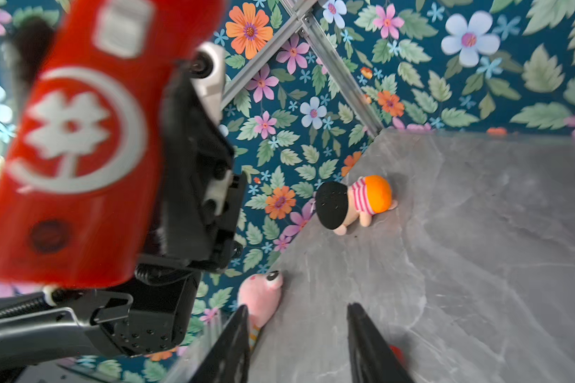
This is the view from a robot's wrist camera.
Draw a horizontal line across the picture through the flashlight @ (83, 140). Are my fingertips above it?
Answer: No.
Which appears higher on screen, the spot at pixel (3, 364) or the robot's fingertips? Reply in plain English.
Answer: The robot's fingertips are higher in the frame.
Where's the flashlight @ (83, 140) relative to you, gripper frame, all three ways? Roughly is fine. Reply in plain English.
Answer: The arm brings its fingertips to the flashlight @ (83, 140) by translating the gripper 6 cm left, 7 cm up and 0 cm back.
